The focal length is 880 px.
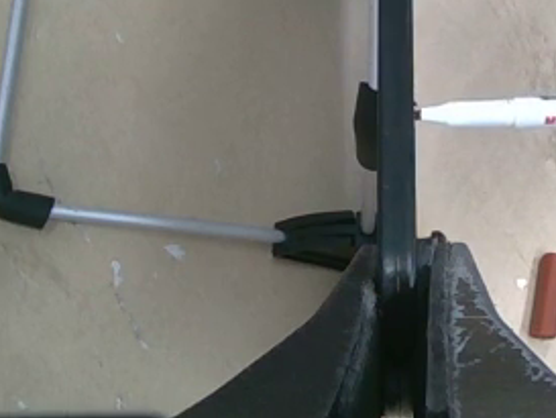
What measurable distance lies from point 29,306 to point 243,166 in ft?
0.300

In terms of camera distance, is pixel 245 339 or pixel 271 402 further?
pixel 245 339

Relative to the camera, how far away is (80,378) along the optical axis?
0.960ft

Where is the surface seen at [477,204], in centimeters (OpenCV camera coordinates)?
(9.2, -0.1, 39.6)

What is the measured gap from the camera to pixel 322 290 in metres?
0.343

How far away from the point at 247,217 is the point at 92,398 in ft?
0.272

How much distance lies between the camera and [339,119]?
0.371 metres

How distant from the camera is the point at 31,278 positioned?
29.4cm

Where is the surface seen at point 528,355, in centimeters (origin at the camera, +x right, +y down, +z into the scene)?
(2.8, 1.6, 9.6)

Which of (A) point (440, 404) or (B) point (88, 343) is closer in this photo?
(A) point (440, 404)

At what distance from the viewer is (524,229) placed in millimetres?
406

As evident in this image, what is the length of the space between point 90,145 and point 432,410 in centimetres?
24.8

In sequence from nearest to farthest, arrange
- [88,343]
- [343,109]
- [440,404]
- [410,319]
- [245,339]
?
[440,404] → [410,319] → [88,343] → [245,339] → [343,109]

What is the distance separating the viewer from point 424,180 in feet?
1.257

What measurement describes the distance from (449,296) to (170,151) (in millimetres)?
224

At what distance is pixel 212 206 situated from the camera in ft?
1.086

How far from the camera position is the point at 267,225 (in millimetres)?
340

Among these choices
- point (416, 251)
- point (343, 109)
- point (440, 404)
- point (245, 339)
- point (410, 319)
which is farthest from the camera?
point (343, 109)

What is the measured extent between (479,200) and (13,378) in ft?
0.686

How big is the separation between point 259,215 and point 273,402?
0.253 m

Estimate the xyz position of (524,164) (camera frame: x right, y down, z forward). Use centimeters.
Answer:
(12.1, -2.1, 42.0)

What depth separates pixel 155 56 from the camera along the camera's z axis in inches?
13.32

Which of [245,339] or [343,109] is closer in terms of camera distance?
[245,339]
